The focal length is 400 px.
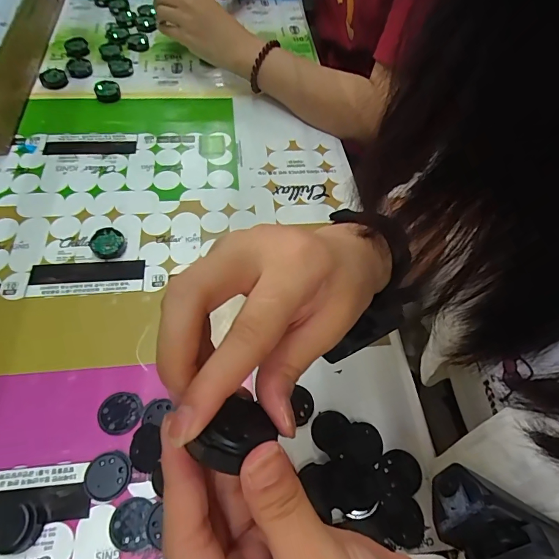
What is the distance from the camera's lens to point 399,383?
32.9 cm

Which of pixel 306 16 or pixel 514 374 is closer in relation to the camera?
pixel 514 374

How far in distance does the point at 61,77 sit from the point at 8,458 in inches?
17.69

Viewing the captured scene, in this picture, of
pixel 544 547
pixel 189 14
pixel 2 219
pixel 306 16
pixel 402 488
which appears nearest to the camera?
pixel 544 547

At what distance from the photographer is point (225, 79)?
0.54 metres

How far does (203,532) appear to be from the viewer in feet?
0.41

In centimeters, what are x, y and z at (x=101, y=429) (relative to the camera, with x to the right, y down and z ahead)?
(-12.7, 10.7, 28.7)

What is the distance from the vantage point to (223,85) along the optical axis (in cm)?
53.5

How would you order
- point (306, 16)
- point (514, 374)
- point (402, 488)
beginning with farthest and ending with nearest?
point (306, 16) > point (402, 488) > point (514, 374)

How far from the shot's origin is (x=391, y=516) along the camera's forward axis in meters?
0.27

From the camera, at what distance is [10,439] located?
0.28 meters

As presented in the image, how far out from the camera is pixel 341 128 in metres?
0.49

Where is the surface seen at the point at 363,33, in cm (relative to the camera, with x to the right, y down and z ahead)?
(11.1, -32.5, 53.0)

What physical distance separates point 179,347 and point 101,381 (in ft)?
0.69

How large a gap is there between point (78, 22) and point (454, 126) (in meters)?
0.55

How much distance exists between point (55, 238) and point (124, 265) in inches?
2.86

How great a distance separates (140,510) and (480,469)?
21.3 cm

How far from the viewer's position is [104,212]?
0.40 m

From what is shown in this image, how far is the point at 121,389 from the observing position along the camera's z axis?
301 mm

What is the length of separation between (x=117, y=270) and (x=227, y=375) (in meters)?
0.27

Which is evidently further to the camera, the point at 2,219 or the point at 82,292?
the point at 2,219

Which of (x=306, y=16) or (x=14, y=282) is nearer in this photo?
(x=14, y=282)

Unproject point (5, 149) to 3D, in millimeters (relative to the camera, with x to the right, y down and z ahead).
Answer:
(-295, -140, 431)
